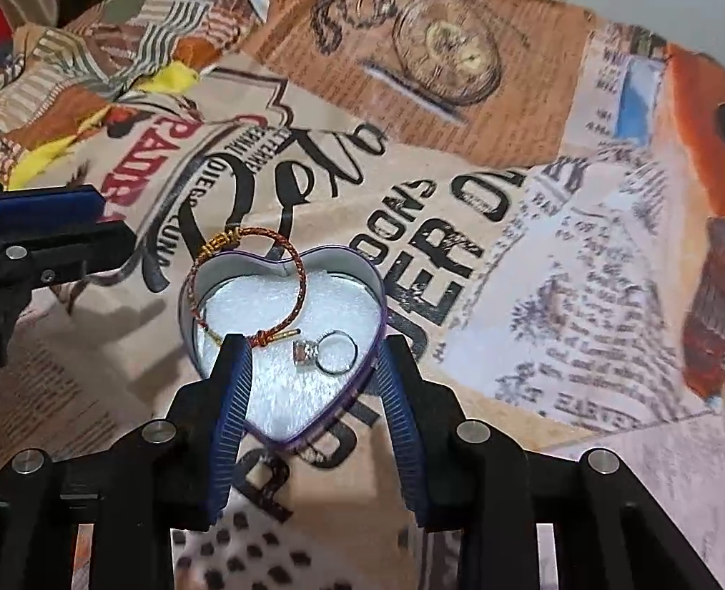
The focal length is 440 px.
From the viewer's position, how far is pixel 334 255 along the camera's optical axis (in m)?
0.22

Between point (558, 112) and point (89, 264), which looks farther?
point (558, 112)

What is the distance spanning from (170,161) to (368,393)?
0.19 meters

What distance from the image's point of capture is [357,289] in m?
0.22

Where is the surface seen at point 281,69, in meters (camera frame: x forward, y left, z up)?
(0.409, 0.081, 0.232)

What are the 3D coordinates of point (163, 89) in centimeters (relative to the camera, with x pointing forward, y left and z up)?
(41.7, 22.0, 22.6)

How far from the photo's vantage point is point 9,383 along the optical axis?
0.18 metres

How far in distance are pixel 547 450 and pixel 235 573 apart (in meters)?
0.14

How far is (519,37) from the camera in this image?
45.3cm

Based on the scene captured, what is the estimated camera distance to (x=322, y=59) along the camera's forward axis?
402 millimetres

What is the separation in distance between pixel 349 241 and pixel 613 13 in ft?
4.00

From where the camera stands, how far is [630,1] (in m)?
0.85

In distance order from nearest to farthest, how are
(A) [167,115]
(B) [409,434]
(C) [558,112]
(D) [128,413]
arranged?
(B) [409,434], (D) [128,413], (A) [167,115], (C) [558,112]

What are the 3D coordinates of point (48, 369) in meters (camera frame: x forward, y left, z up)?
(0.195, 0.168, -0.046)

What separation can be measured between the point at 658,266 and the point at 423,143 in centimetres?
24.2

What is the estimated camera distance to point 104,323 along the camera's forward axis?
8.57 inches

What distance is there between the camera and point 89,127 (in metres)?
0.30

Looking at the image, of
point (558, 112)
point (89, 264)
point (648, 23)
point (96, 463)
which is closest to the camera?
point (96, 463)

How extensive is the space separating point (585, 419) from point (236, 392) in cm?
17.3

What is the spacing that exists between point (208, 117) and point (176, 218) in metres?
0.19

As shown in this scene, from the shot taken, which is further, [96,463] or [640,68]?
[640,68]

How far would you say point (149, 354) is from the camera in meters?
0.22

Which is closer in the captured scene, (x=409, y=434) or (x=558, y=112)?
(x=409, y=434)
